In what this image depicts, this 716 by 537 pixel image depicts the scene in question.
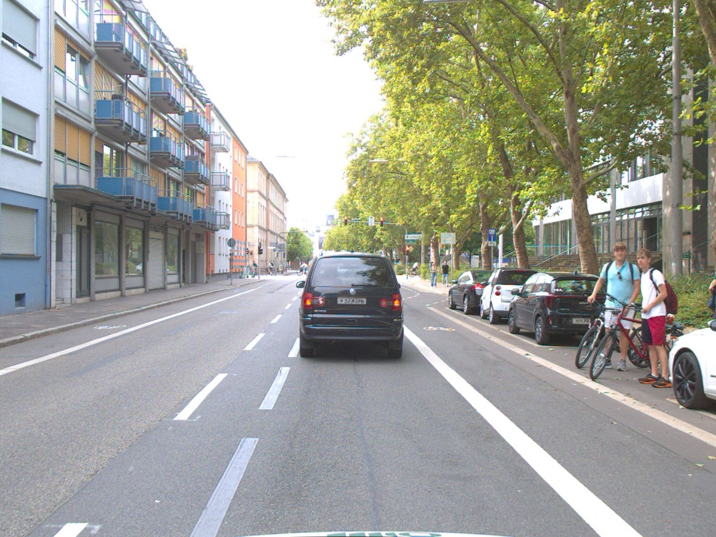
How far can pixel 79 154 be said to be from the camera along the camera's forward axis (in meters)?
25.6

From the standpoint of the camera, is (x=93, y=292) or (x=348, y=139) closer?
(x=93, y=292)

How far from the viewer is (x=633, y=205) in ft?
169

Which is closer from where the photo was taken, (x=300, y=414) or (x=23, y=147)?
(x=300, y=414)

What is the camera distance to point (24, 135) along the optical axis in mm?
21077

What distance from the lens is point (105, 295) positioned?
28.7 metres

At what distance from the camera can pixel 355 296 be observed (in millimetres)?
11336

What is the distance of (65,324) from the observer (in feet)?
61.2

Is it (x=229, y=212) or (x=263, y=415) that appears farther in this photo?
(x=229, y=212)

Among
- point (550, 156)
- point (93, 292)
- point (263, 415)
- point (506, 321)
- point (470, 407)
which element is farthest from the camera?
point (550, 156)

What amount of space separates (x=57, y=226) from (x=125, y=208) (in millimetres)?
5397

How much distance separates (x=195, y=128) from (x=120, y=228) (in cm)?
1399

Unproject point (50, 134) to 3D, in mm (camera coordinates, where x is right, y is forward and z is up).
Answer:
(-9678, 22600, 4024)

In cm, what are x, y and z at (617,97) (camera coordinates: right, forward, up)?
(813, 2277, 512)

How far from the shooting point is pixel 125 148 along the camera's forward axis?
31.0m

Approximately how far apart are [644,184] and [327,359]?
1704 inches

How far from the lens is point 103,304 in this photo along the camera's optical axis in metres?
25.7

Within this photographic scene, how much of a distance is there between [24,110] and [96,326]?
22.5ft

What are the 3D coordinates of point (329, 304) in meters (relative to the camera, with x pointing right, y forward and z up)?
(-0.44, 11.30, -0.54)

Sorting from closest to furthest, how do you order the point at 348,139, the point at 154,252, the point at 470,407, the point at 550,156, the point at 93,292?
the point at 470,407
the point at 93,292
the point at 550,156
the point at 154,252
the point at 348,139

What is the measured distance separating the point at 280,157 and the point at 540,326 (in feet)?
125

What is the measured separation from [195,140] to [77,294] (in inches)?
924

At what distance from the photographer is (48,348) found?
14.2 meters
